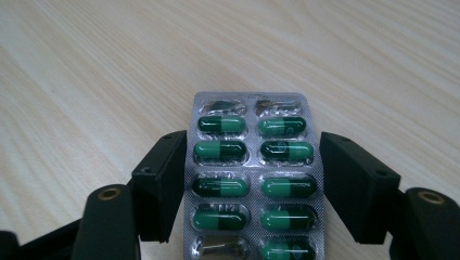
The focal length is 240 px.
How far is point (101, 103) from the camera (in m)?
0.13
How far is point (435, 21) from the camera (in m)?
0.15
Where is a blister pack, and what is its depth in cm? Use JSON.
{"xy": [254, 207], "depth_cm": 7.8}
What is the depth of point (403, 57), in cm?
14.1
